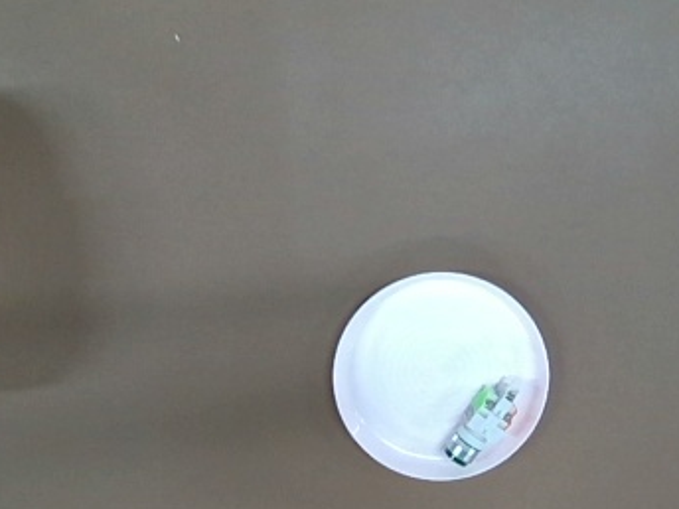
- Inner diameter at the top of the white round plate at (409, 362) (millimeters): 169 mm
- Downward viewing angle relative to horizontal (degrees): 82 degrees
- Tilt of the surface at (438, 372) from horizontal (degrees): 0 degrees
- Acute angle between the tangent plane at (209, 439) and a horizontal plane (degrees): 0 degrees
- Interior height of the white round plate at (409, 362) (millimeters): 12 mm
